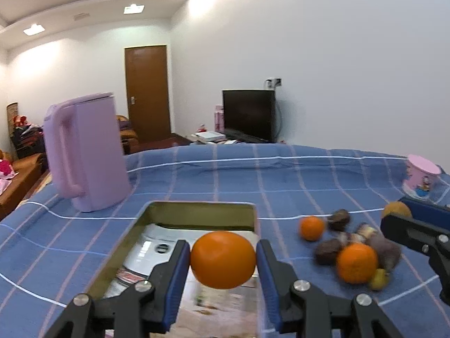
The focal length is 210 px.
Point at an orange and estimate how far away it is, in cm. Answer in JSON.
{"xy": [223, 260], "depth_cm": 10.8}
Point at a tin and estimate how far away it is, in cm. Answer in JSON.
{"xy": [201, 205], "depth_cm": 28.2}
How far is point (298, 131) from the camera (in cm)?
155.2
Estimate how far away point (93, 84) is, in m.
3.114
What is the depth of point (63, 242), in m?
0.258
